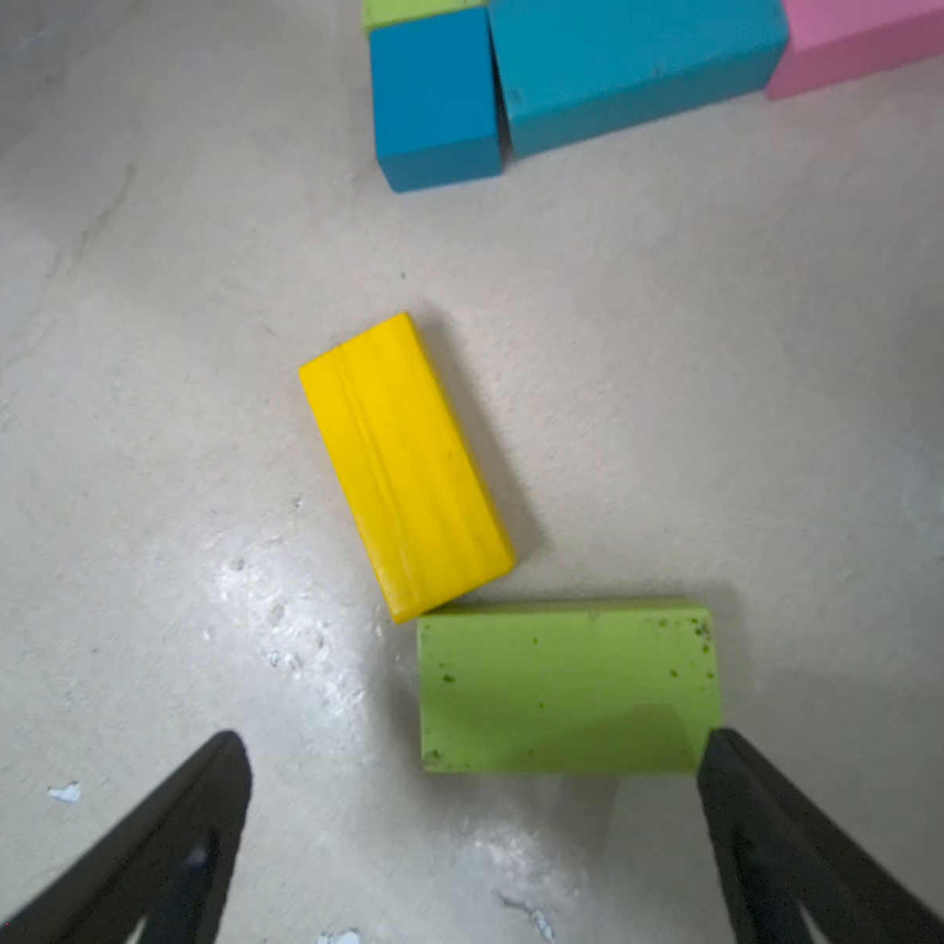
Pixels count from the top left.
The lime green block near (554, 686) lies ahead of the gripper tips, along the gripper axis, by 1.6 cm.
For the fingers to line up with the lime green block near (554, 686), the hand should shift 1.5 cm to the right.
